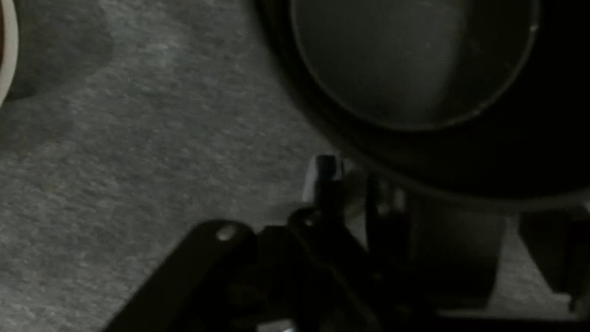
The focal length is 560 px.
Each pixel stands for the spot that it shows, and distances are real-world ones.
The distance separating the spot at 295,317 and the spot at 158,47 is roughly 0.101m.
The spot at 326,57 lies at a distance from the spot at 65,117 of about 0.087m.
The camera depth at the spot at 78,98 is 0.184m.
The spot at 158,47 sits 0.180m from the camera.
